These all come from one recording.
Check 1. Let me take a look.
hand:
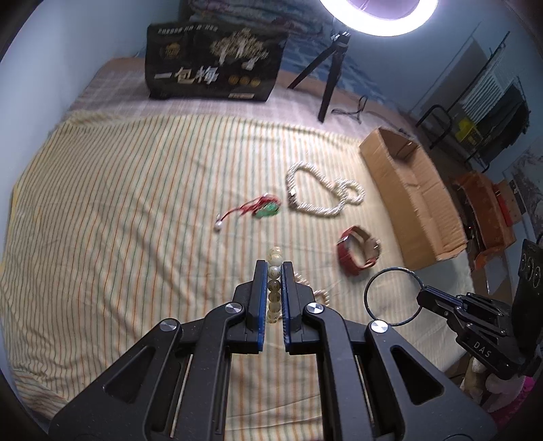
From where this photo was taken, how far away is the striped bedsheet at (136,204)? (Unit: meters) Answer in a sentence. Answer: The camera sees the striped bedsheet at (136,204) at a depth of 0.204 metres.
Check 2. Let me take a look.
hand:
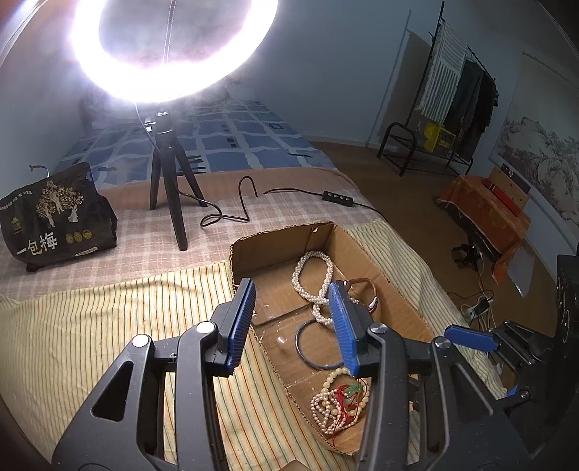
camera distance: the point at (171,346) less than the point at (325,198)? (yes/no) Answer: Yes.
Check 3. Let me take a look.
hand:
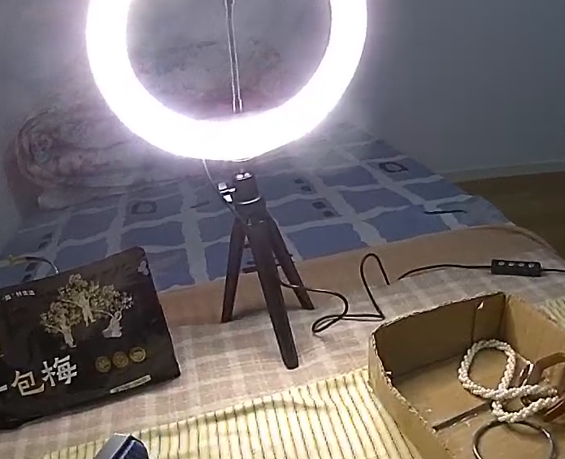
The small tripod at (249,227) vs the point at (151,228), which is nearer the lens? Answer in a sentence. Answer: Measured from the camera, the closer of the small tripod at (249,227) and the point at (151,228) is the small tripod at (249,227).
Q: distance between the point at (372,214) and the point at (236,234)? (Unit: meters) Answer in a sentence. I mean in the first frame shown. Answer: The vector from the point at (372,214) to the point at (236,234) has a length of 0.215 metres.
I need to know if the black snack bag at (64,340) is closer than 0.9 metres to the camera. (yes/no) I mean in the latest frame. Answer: Yes.
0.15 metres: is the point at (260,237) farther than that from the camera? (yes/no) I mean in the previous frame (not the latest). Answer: Yes.
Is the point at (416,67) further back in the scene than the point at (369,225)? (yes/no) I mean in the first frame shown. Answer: Yes.
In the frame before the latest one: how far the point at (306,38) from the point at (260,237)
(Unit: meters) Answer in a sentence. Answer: Measured in 3D, the distance from the point at (306,38) to the point at (260,237) is 1.621 metres.
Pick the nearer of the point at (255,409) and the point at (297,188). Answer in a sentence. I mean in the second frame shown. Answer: Of the two, the point at (255,409) and the point at (297,188), the one nearest the camera is the point at (255,409).
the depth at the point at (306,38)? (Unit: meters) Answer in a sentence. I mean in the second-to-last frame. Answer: The point at (306,38) appears at a camera distance of 1.151 metres.
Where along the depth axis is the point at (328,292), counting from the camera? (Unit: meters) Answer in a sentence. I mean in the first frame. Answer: The estimated depth of the point at (328,292) from the camera is 0.227 metres.
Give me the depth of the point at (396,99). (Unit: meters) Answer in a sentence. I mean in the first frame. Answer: By my estimate, the point at (396,99) is 1.624 metres from the camera.
